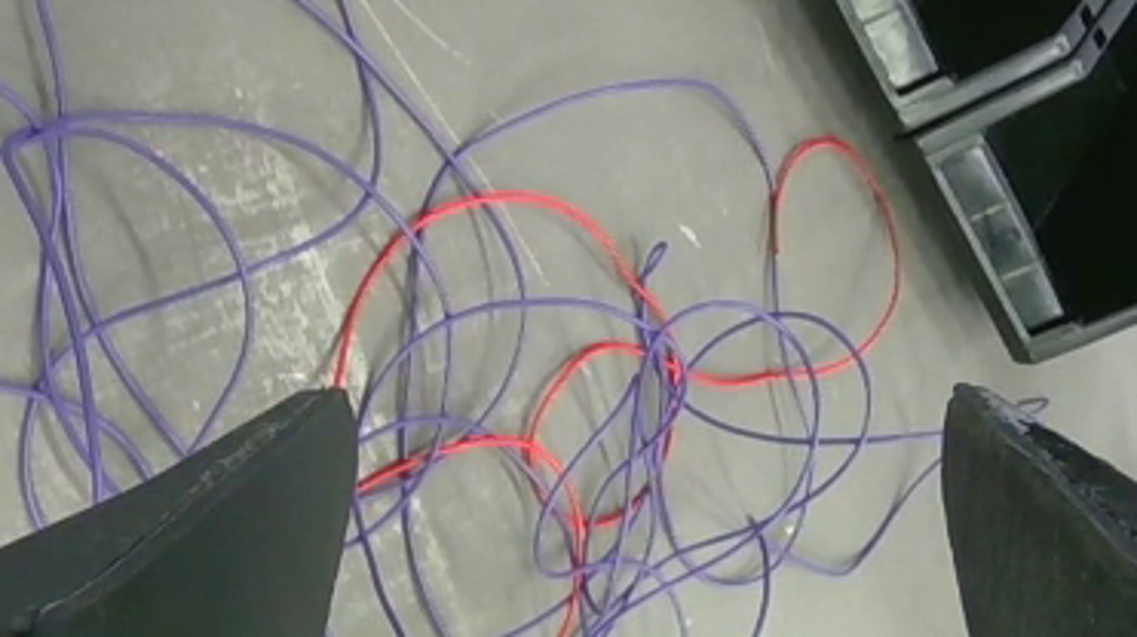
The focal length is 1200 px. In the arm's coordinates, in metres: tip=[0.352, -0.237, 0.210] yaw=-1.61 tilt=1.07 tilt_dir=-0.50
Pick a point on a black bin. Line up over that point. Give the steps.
Black bin: pixel (1089, 179)
Where the gripper would land: (169, 363)
Gap right in the picture ≈ 0.396 m
Gap up in the picture ≈ 0.069 m
Picture right, in the arm's axes = (cos(yaw), sin(yaw)) = (cos(-1.61), sin(-1.61)) = (-0.039, -0.999)
Picture up, in the arm's axes = (-sin(yaw), cos(yaw)) = (0.999, -0.039)
Move = gap right × picture right + gap up × picture up = 0.396 × (-0.039, -0.999) + 0.069 × (0.999, -0.039) = (0.053, -0.398) m
Target = tip + move = (0.352, -0.237) + (0.053, -0.398) = (0.405, -0.635) m
Length of the move = √(0.053² + (-0.398)²) = 0.402 m
Already lined up (within 0.02 m)? 0.402 ≥ 0.02, so no
